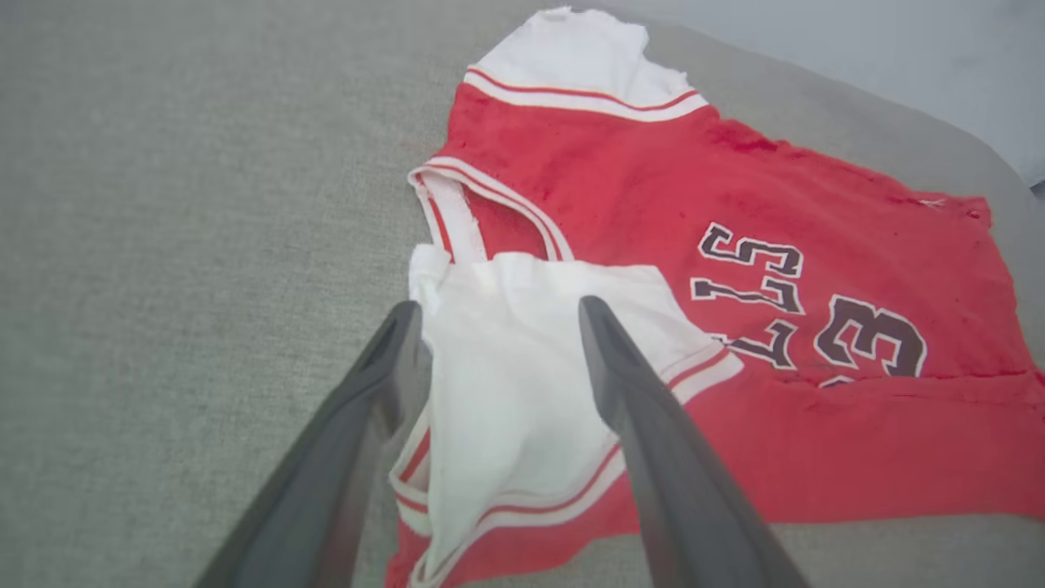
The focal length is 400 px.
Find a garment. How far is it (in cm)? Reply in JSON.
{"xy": [517, 466], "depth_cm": 13.2}
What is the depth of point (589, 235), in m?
0.205
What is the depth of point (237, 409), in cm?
14.8
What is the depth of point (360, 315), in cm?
17.2
